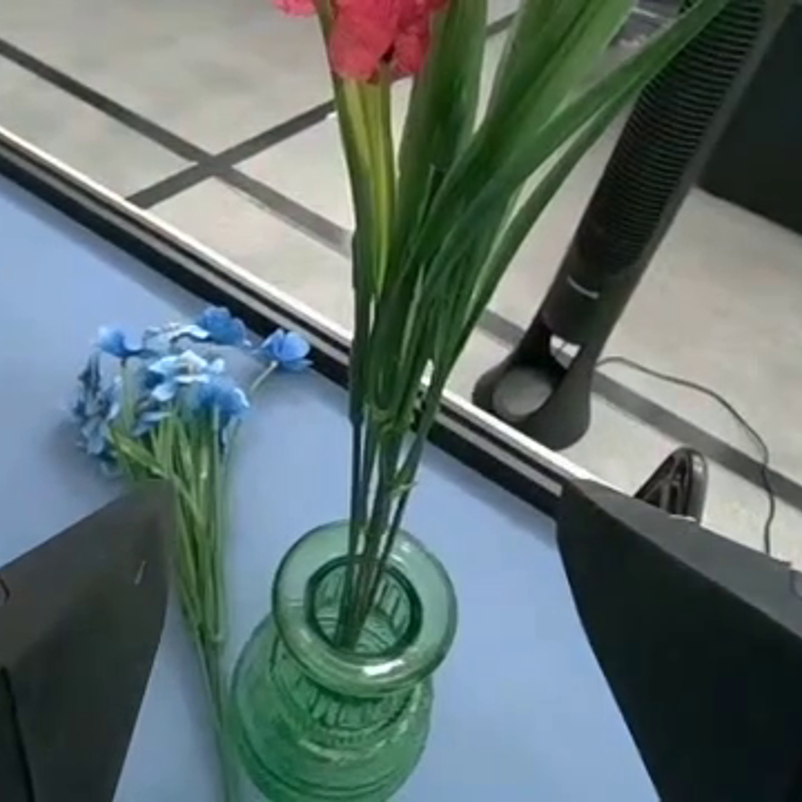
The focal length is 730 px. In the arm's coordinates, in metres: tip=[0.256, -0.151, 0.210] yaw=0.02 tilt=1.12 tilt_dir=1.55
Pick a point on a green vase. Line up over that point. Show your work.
Green vase: at (339, 667)
Where the gripper would land: below the picture
Gap right in the picture: about 0.002 m
Gap up in the picture: about 0.012 m
Picture right, in the arm's axes = (cos(yaw), sin(yaw)) = (cos(0.02), sin(0.02)) = (1.000, 0.020)
Picture up, in the arm's axes = (-sin(yaw), cos(yaw)) = (-0.020, 1.000)
Move = gap right * picture right + gap up * picture up = 0.002 * (1.000, 0.020) + 0.012 * (-0.020, 1.000) = (0.002, 0.012) m
Target = tip + move = (0.256, -0.151) + (0.002, 0.012) = (0.258, -0.139) m
Length of the move = sqrt(0.002^2 + 0.012^2) = 0.012 m
Already lined up (within 0.02 m)? 0.012 < 0.02, so yes
